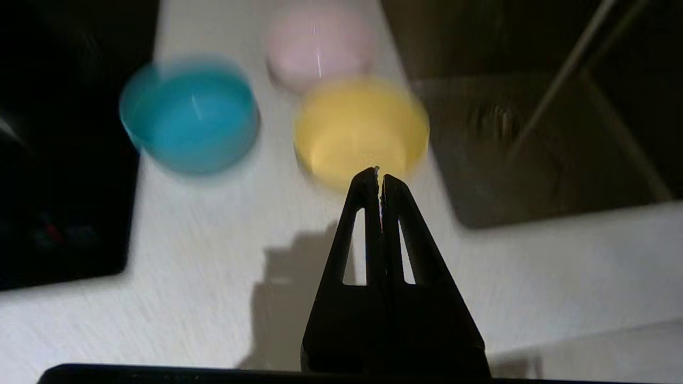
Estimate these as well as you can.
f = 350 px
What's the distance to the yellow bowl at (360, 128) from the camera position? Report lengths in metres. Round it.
0.37 metres

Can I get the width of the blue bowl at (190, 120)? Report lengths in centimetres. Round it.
12 centimetres

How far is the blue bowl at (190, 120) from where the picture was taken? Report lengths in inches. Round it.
14 inches

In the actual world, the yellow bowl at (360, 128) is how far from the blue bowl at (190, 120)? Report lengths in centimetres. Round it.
18 centimetres

